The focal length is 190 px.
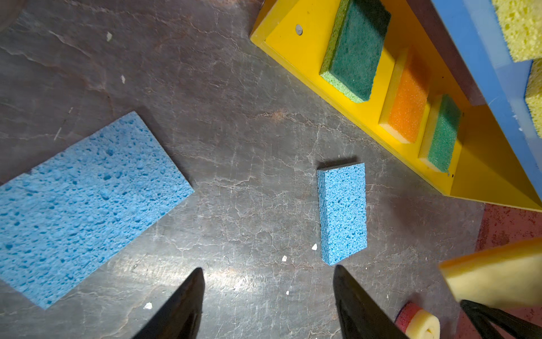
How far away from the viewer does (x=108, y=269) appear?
0.155m

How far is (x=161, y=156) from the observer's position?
0.509 ft

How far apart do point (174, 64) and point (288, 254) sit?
0.739 feet

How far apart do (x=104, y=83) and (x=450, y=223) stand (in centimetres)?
66.1

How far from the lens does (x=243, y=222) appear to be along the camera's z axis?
8.16 inches

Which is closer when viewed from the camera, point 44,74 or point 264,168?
point 44,74

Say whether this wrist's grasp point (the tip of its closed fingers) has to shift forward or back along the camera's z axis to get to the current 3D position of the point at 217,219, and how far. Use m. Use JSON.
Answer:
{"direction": "forward", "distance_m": 0.100}

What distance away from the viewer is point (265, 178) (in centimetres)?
21.6

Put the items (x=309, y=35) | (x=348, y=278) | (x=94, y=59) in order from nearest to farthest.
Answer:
1. (x=348, y=278)
2. (x=94, y=59)
3. (x=309, y=35)

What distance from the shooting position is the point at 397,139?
307 mm

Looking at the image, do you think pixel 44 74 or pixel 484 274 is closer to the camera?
pixel 44 74

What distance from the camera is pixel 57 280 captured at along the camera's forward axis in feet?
0.432

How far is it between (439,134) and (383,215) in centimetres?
16.5

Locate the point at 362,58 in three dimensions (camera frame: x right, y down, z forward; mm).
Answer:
(113, -124, 230)

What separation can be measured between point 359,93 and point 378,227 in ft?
0.703

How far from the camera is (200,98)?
178 mm

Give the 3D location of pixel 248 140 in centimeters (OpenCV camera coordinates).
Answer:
(-2.2, -2.8, 20.4)

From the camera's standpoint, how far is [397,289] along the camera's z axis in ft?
1.200

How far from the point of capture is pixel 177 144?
172mm

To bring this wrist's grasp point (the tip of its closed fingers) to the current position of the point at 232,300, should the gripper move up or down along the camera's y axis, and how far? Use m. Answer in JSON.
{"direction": "down", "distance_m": 0.084}

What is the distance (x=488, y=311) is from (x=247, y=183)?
11.91 inches

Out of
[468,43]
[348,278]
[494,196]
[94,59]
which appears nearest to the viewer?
[348,278]

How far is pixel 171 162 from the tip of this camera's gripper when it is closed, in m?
0.117

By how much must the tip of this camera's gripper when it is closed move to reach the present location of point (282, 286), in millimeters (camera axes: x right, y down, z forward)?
(18, 86, 143)

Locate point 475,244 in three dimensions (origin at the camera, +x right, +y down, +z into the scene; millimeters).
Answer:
(588, 201, 541)

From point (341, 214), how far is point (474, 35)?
19.5 centimetres

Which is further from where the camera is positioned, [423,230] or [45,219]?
[423,230]
